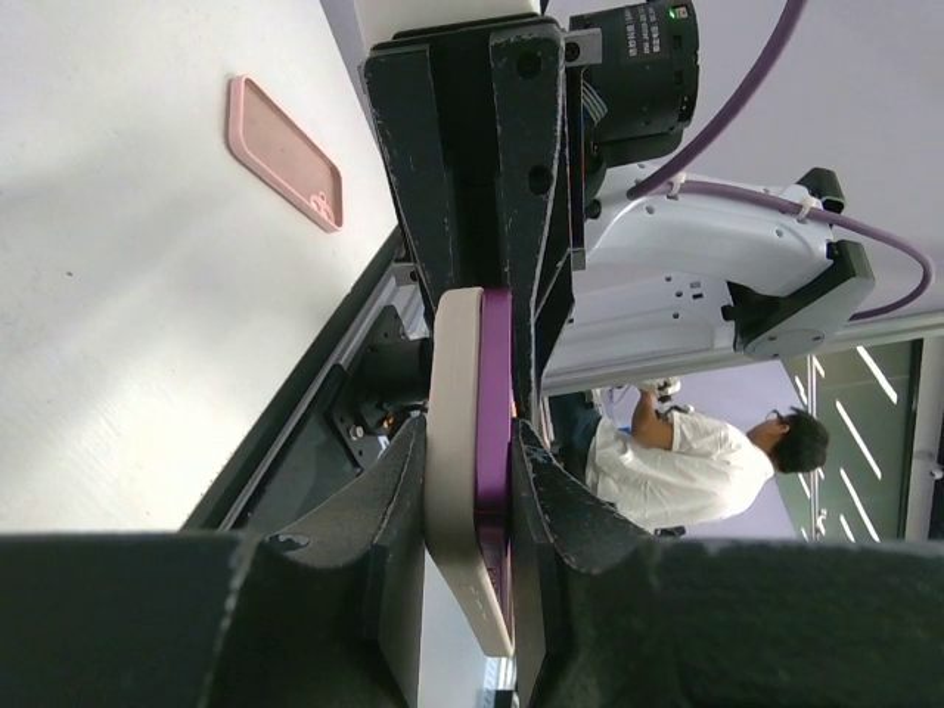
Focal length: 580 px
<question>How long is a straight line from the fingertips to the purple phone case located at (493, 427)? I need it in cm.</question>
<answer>2.0 centimetres</answer>
